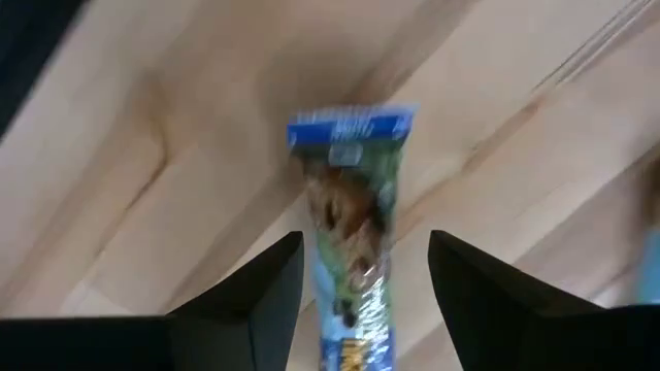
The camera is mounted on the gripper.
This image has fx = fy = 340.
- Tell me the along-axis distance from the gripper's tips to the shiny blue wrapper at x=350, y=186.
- 0.6 inches from the fingertips.
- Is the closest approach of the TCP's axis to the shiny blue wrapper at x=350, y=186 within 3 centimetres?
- yes
